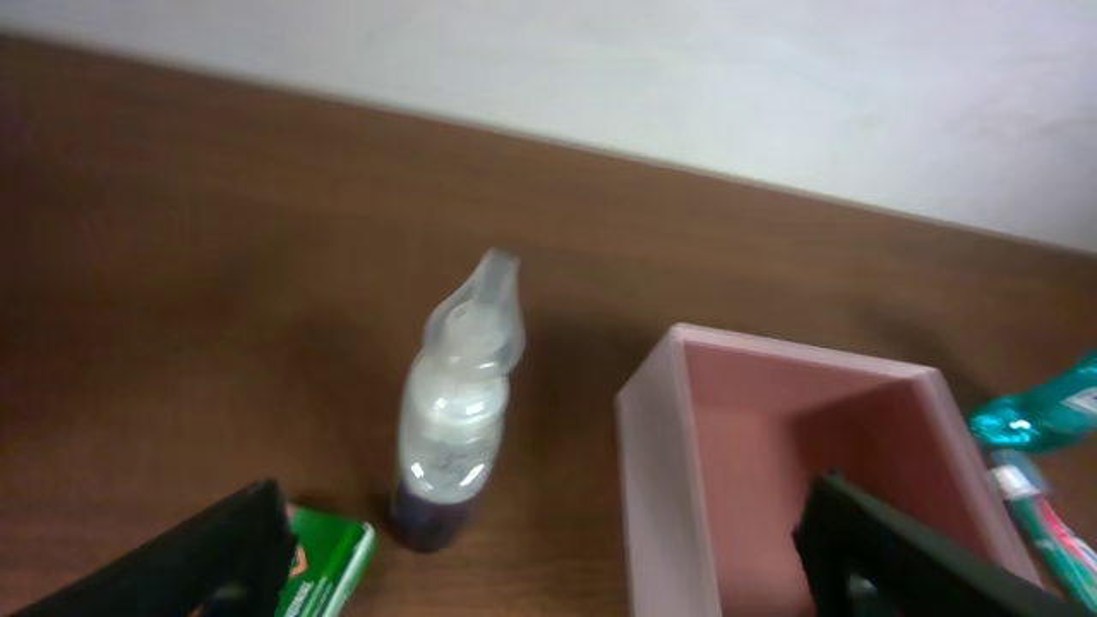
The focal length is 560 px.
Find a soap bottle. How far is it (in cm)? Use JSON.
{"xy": [473, 341], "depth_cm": 20.1}
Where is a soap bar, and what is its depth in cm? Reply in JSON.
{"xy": [336, 540], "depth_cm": 27.1}
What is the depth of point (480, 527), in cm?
32.5
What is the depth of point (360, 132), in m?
0.504
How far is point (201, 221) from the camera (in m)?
0.402
